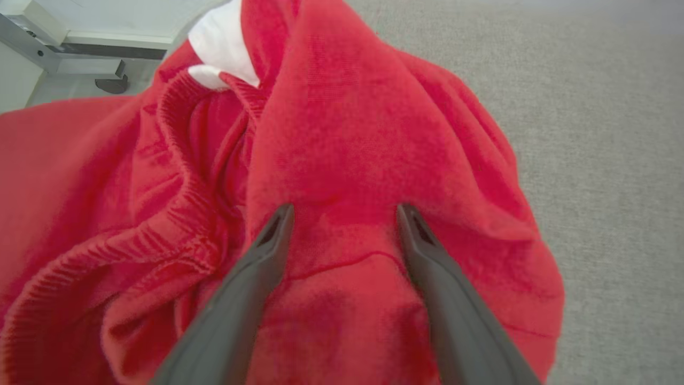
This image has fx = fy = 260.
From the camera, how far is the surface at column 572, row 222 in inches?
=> That's 3.4 inches.
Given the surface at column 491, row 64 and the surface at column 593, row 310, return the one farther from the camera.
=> The surface at column 491, row 64 is further away.
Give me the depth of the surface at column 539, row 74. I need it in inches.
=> 3.9 inches or so.
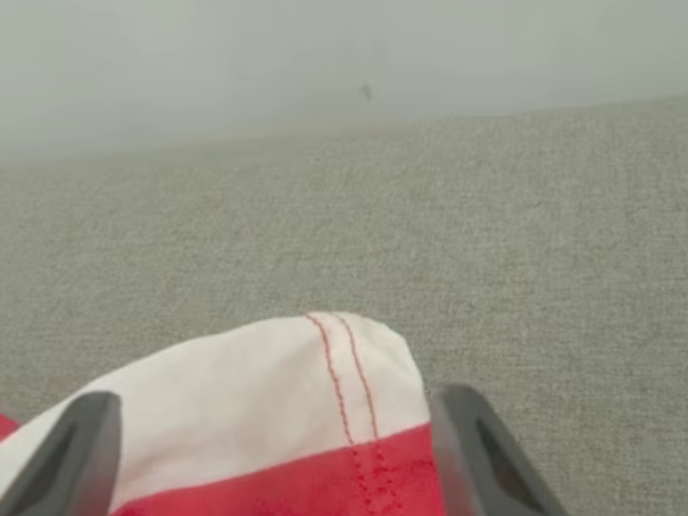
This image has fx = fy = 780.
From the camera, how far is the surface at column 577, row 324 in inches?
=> That's 7.5 inches.
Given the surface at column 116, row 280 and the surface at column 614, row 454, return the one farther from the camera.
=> The surface at column 116, row 280 is further away.
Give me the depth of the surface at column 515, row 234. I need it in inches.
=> 8.8 inches or so.
